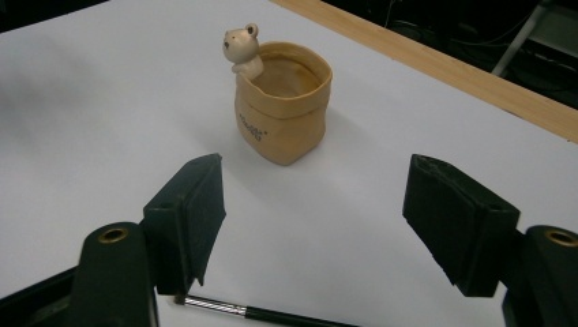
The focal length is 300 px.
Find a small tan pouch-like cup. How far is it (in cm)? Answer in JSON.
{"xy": [281, 100], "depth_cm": 20.7}
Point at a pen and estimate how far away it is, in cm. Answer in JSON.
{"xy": [255, 314], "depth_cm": 18.7}
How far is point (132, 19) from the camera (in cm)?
42.5
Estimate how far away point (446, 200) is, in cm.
8.0
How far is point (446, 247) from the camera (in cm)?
8.1
